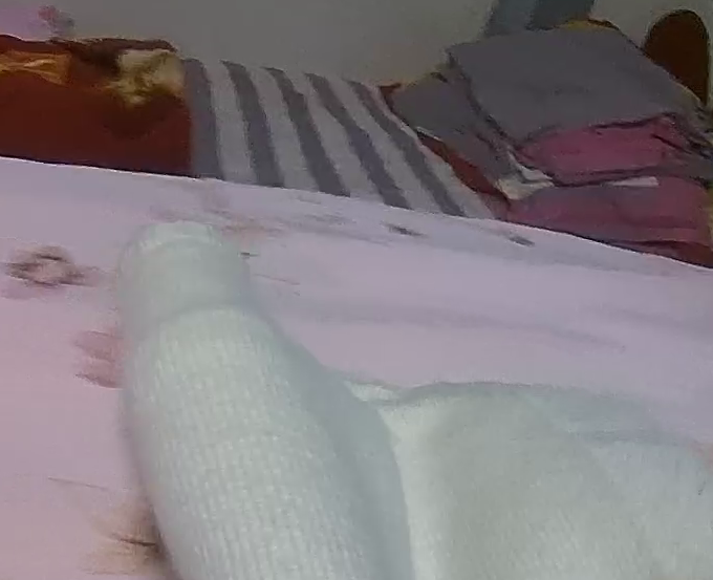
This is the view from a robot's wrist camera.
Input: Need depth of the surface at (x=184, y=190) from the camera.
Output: About 19.4 in.
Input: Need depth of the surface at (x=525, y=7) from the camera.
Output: About 73.7 in.
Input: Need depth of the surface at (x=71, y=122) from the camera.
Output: About 41.3 in.
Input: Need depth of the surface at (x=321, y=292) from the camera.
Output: About 16.7 in.
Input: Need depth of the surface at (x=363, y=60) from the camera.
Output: About 74.9 in.
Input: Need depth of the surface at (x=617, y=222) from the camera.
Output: About 54.7 in.
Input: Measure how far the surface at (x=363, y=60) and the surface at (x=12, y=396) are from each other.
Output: Approximately 68.3 in.
